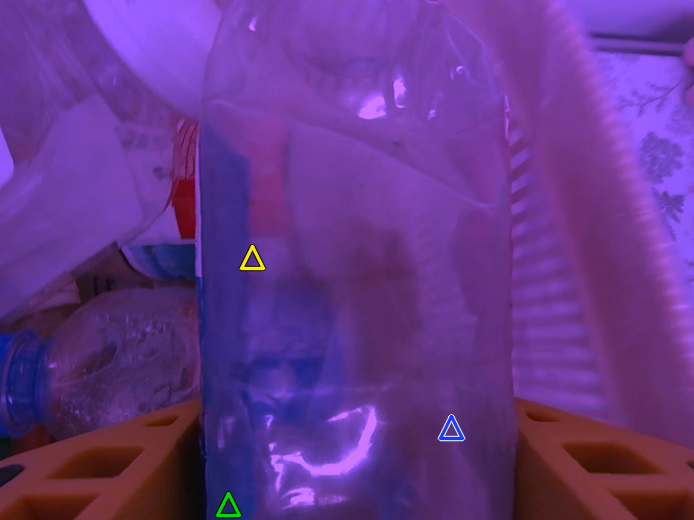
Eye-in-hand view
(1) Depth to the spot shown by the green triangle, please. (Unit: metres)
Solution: 0.070 metres
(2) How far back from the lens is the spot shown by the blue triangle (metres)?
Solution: 0.076 metres
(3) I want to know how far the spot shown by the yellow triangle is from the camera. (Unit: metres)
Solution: 0.077 metres
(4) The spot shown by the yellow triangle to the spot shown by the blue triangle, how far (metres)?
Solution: 0.047 metres
